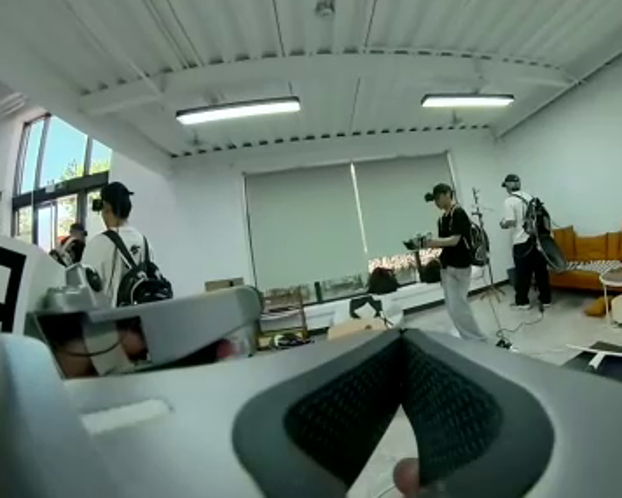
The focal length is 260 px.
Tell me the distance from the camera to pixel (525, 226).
From where the picture was taken, pixel (525, 226) is about 2.17 m away.
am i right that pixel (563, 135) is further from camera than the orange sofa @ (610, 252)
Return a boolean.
True
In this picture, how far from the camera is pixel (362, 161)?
From the look of it, pixel (362, 161) is 3.84 m from the camera.
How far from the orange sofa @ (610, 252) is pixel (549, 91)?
The segment joining pixel (549, 91) and the orange sofa @ (610, 252) has a length of 2.18 m.
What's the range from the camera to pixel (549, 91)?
From where the picture was taken, pixel (549, 91) is about 1.95 m away.
